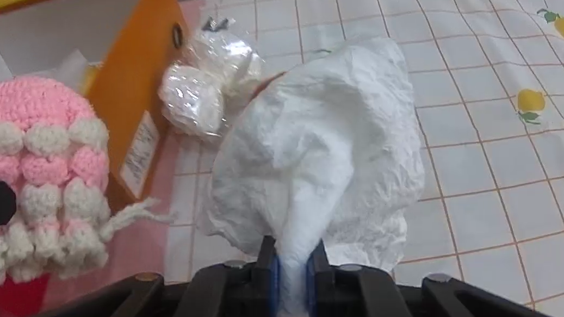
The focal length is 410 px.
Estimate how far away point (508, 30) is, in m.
0.43
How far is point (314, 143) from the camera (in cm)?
13.8
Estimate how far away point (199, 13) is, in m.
0.51
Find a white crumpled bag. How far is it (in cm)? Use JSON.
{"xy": [328, 155], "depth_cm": 13.6}
